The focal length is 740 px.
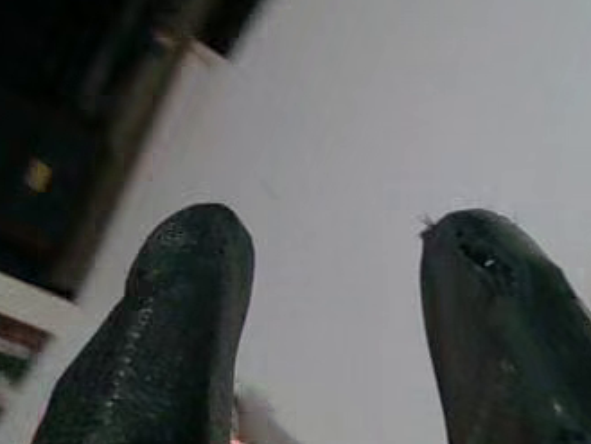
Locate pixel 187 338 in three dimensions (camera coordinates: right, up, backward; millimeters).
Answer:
(-10, -11, -69)

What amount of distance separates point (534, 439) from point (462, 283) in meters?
0.02

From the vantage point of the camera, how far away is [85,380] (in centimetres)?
6.5

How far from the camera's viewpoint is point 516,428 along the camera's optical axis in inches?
2.63

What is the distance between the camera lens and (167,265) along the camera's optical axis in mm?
78

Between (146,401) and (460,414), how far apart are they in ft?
0.11

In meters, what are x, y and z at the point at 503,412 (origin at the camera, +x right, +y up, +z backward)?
(0.019, -0.018, -0.069)

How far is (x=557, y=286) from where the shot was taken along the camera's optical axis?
0.08 m

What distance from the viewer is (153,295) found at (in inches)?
2.86

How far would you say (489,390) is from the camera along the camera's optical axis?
0.236ft

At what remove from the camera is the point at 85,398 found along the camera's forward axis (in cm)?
6.3

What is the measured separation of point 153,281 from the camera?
0.07m

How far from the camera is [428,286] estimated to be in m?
0.09

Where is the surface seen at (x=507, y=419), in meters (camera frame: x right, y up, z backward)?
(0.019, -0.018, -0.068)
